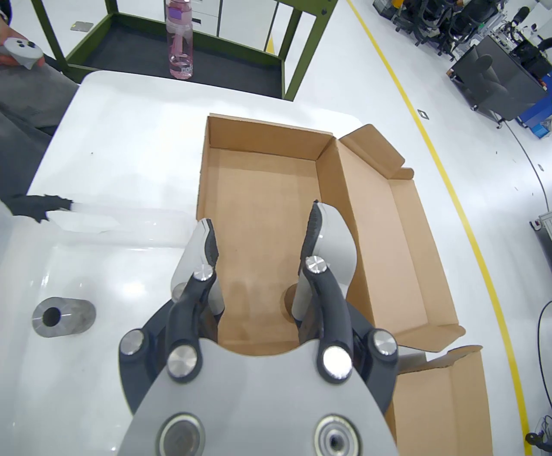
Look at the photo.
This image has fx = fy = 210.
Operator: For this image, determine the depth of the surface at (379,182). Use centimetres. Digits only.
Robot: 41.9
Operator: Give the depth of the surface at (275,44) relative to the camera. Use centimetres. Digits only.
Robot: 171.6
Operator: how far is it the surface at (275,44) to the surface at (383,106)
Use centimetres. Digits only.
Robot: 108.8
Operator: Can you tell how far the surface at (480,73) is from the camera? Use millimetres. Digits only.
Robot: 2315
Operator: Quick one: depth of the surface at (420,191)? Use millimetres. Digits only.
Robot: 1429
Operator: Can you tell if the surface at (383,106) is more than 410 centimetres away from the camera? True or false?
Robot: false
